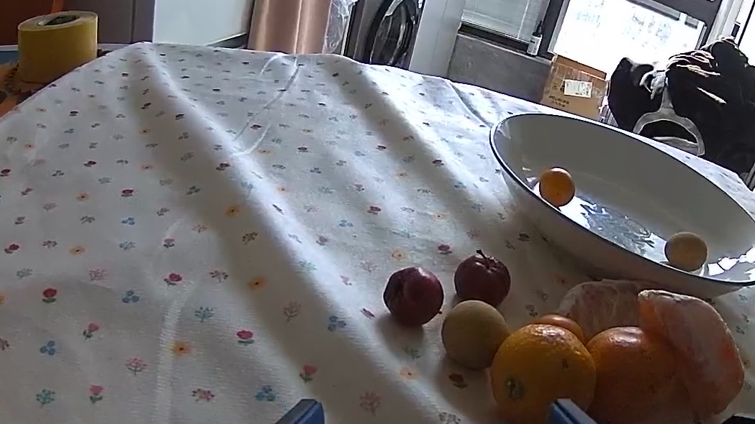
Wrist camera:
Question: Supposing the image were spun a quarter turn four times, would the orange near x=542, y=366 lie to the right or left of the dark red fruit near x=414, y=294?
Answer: Right

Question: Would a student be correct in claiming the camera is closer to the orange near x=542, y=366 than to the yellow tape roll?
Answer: Yes

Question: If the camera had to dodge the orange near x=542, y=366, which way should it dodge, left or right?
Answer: Left

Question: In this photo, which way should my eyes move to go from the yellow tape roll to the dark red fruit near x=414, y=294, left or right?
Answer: Right

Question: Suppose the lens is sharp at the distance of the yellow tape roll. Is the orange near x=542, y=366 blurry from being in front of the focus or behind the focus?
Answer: In front of the focus

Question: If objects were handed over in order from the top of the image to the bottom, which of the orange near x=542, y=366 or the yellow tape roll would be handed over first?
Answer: The yellow tape roll

